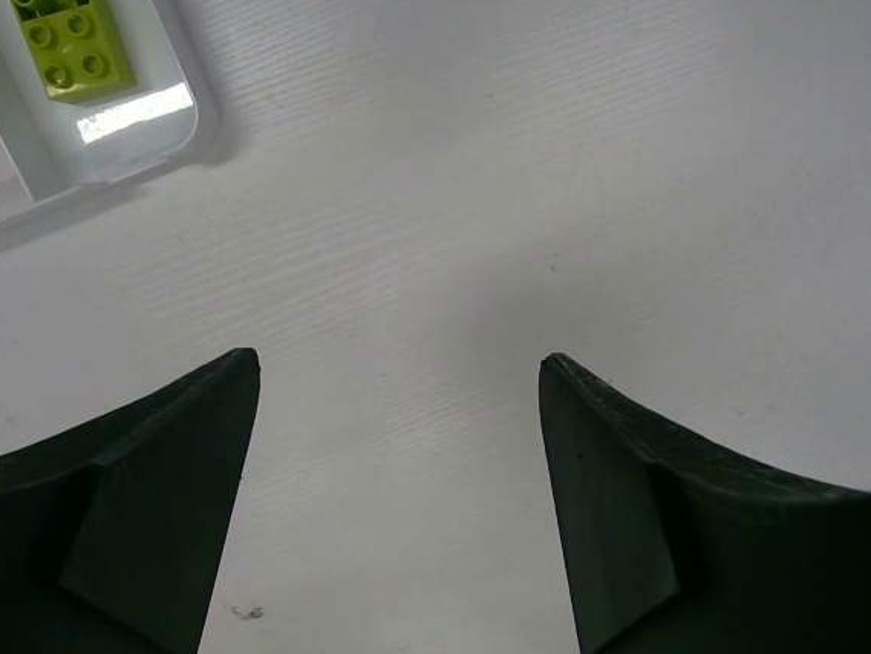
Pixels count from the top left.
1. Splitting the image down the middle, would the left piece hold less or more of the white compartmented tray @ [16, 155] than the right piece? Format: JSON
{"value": "more"}
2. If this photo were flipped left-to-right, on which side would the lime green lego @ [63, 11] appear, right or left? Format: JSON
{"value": "right"}
